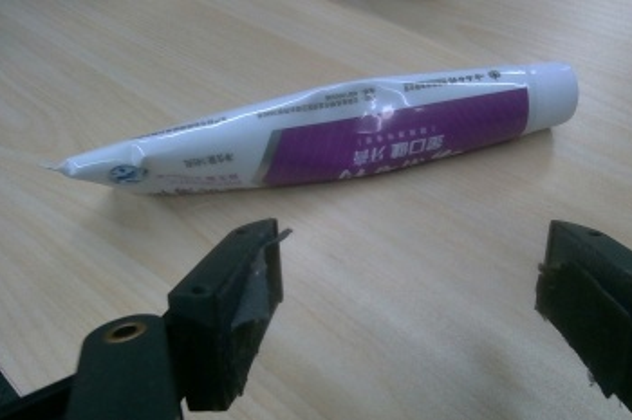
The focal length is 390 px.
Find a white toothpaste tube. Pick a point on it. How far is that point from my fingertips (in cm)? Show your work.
Where the fingertips would meet: pixel (405, 246), depth ≈ 11.2 cm
White toothpaste tube: pixel (369, 127), depth ≈ 15.3 cm
Ahead = object depth − fingertip depth = 15.3 − 11.2 = 4.1 cm
Right of the fingertips ≈ -1.1 cm
Down from the fingertips ≈ -4.4 cm
Distance = √(ahead² + right² + down²) = √(4.1² + (-1.1)² + (-4.4)²) = 6.1 cm
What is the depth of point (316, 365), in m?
0.13
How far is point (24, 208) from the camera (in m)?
0.17
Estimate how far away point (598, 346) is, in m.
0.08
